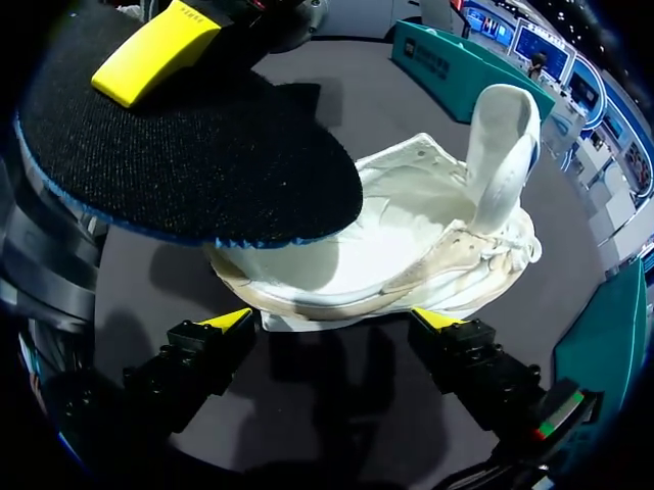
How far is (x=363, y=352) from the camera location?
0.159 meters

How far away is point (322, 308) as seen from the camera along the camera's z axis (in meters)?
0.097

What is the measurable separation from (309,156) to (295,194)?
0.021 meters

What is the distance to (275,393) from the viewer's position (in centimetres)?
14.0

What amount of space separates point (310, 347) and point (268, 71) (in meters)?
0.566

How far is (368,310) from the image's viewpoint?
9.9 centimetres

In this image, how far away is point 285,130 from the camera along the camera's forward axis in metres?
0.078

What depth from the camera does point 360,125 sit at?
28.8 centimetres

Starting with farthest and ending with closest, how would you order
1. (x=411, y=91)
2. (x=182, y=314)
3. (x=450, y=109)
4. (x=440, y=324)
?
(x=411, y=91) → (x=450, y=109) → (x=182, y=314) → (x=440, y=324)

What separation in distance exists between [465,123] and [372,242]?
350mm

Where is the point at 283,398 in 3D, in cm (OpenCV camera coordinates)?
(-4.0, 13.5, 13.8)

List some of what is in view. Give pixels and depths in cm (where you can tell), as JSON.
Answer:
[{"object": "shoe", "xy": [408, 245]}, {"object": "tongue", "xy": [500, 144], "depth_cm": 8.4}, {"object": "insole", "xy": [185, 152]}]

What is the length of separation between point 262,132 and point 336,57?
0.601 m

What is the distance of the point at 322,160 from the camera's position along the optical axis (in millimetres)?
87

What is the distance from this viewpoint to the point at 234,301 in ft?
0.573

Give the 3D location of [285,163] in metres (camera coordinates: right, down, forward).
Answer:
(-0.016, -0.025, 0.072)

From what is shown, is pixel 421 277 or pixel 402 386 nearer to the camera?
pixel 421 277

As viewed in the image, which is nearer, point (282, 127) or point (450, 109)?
point (282, 127)
